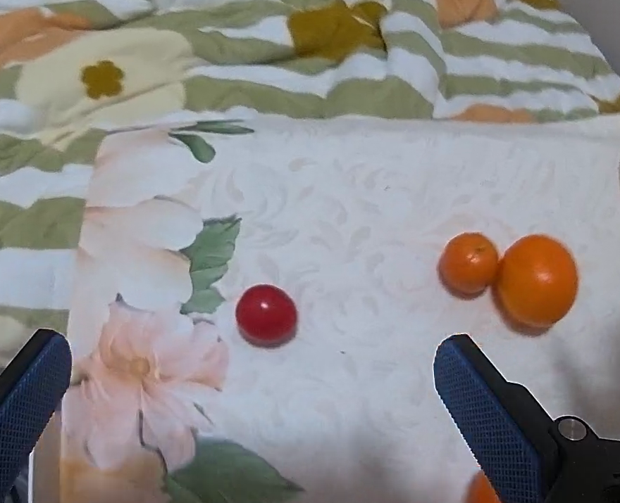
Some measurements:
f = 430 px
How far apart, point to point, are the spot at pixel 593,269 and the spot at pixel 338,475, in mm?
240
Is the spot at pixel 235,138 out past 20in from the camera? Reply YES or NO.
NO
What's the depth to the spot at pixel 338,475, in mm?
206
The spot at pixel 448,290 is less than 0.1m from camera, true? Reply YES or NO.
NO
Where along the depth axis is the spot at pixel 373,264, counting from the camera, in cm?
26.8
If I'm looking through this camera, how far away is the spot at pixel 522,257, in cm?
24.1
